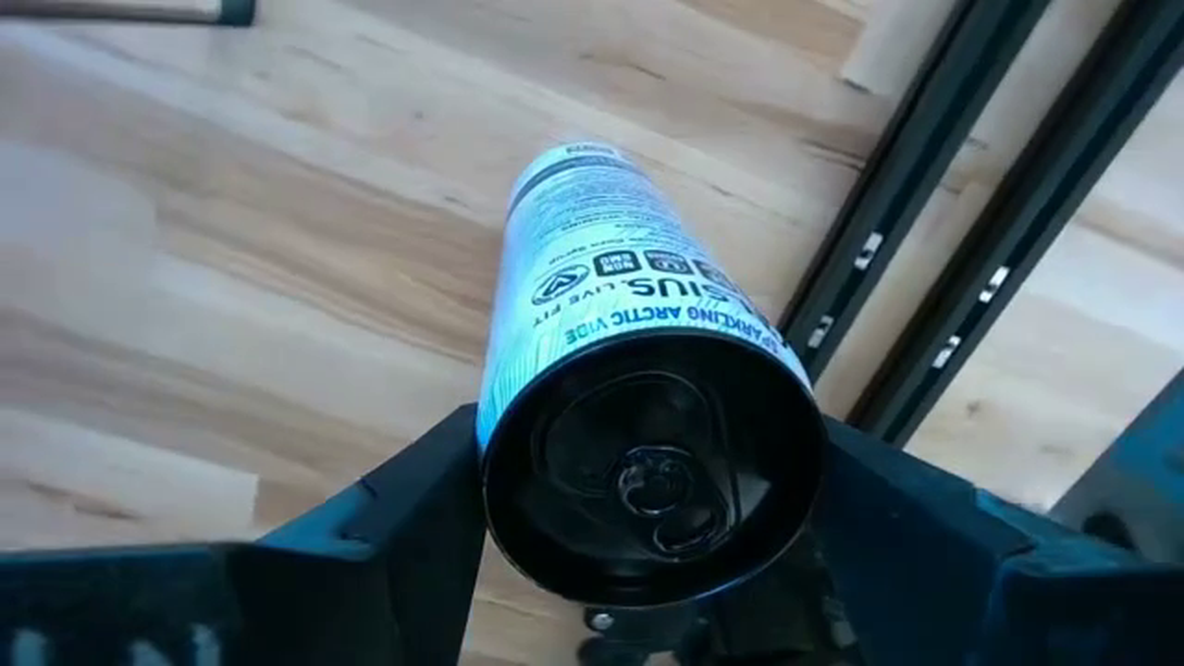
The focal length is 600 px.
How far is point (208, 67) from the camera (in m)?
0.219
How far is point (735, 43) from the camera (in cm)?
21.7
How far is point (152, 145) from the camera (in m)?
0.231
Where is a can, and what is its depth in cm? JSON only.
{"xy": [652, 433], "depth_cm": 8.9}
